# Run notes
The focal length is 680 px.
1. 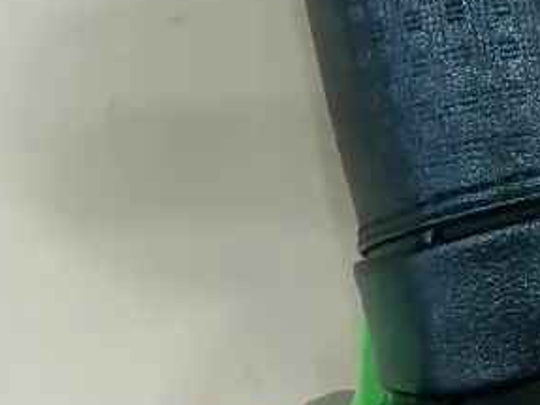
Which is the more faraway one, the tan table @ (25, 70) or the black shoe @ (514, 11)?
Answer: The tan table
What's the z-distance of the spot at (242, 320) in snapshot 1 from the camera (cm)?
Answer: Around 23.0 cm
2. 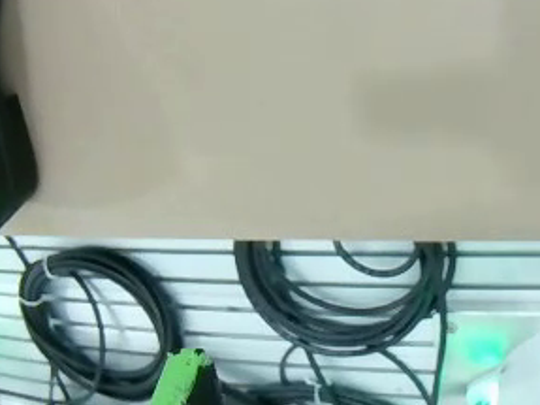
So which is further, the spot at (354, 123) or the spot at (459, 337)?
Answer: The spot at (459, 337)
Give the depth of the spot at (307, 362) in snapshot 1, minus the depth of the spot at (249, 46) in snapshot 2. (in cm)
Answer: -10.1 cm
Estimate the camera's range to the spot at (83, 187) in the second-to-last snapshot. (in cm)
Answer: Around 20.9 cm
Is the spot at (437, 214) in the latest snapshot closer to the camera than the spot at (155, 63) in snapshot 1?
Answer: No
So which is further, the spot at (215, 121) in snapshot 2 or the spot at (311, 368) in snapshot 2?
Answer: The spot at (311, 368) in snapshot 2
